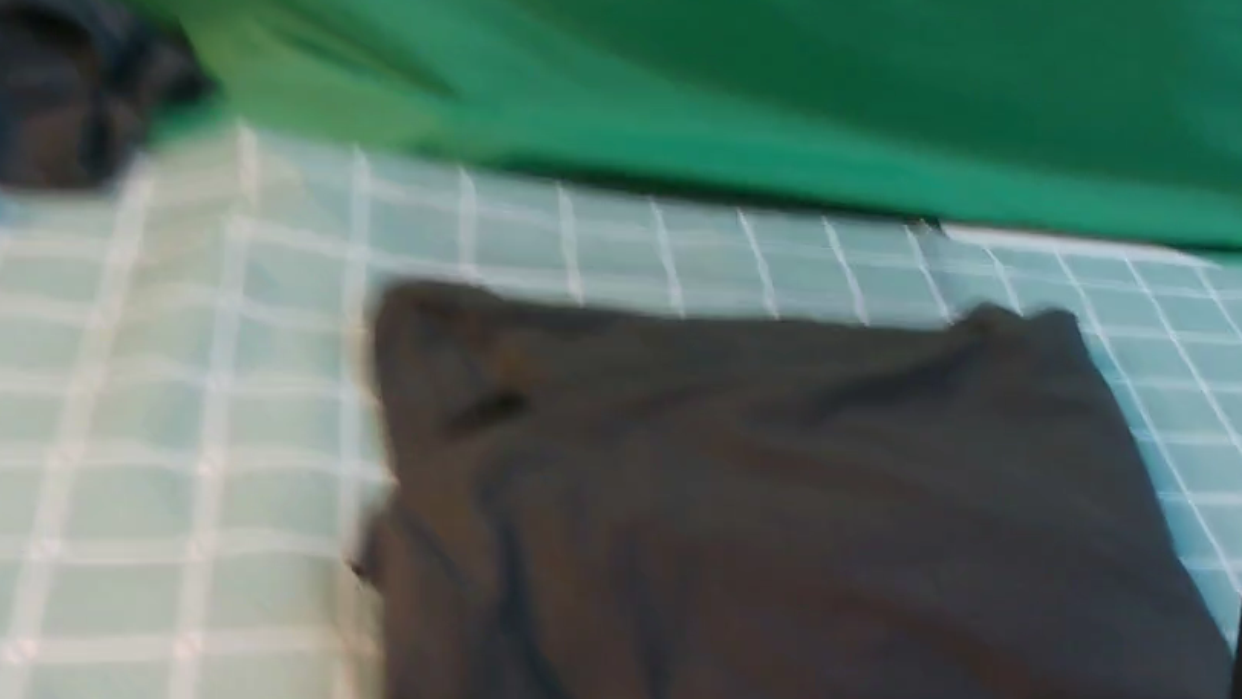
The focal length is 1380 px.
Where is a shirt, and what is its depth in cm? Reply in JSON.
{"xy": [760, 540], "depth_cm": 50.8}
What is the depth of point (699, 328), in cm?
62.2
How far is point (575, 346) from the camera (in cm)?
58.2
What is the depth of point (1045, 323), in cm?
65.5
